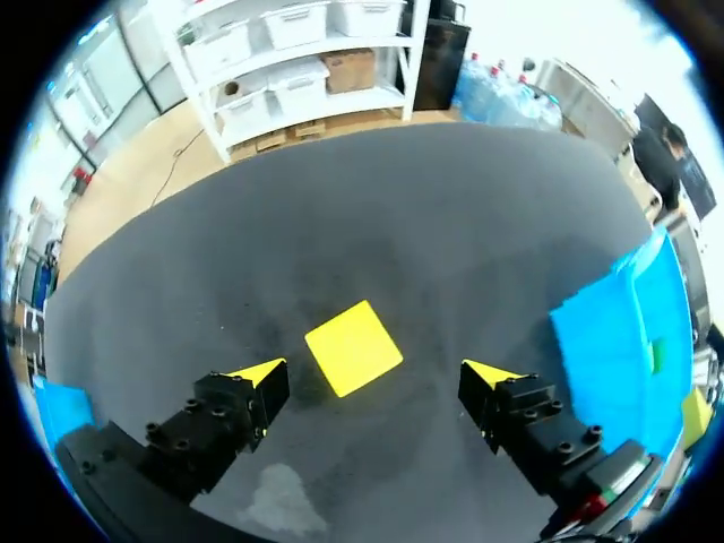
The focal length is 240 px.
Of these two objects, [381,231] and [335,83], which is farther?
[335,83]

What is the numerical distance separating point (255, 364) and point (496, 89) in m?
1.546

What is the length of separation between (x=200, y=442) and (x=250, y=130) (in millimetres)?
1375

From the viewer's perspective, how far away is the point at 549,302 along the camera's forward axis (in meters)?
0.137

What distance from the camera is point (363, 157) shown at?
16.7 cm

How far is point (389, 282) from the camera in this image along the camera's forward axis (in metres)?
0.137

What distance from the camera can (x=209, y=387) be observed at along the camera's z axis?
6.6cm

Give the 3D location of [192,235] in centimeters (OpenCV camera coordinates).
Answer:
(-13.7, -3.1, 14.1)

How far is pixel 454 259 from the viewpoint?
143 mm

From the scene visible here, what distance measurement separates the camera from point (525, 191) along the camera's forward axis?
0.168 metres

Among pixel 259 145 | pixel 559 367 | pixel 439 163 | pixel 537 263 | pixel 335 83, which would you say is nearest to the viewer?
pixel 559 367

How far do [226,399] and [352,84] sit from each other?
148.3cm

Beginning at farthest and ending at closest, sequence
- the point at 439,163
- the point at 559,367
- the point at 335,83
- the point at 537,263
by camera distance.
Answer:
the point at 335,83
the point at 439,163
the point at 537,263
the point at 559,367

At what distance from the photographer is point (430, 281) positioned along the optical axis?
13.8 cm

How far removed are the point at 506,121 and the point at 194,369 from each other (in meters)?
1.562

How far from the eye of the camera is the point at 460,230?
15.1 centimetres

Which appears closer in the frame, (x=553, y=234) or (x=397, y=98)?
(x=553, y=234)

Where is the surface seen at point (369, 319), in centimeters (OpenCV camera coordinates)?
(-0.2, 2.0, 10.7)

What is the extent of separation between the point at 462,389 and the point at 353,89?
4.892 ft

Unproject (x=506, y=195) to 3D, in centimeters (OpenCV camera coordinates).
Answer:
(10.9, -6.6, 16.5)

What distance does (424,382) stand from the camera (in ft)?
0.391

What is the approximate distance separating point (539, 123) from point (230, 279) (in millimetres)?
1554

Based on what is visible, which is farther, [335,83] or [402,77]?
[402,77]
